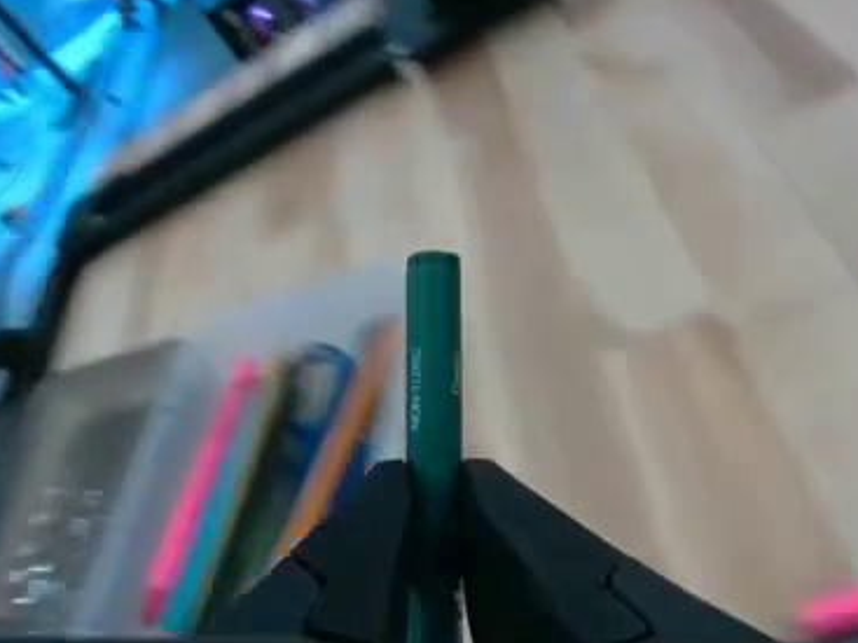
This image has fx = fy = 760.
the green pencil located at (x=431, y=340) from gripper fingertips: 2.5 centimetres
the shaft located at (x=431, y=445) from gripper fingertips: 1.5 centimetres
